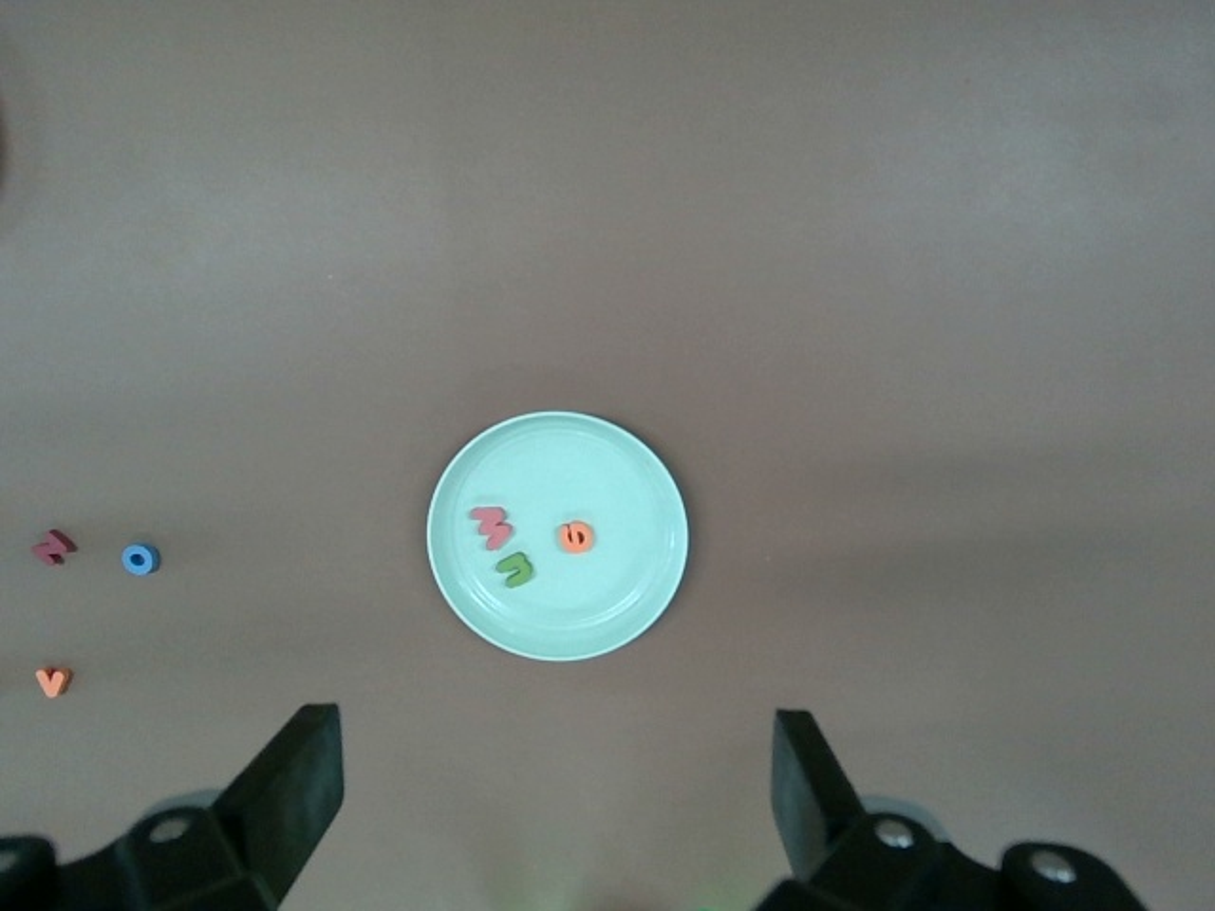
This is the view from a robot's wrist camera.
(1) the blue plate at (555, 469), width
I need it in m. Answer in JSON.
Solution: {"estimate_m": 0.198}
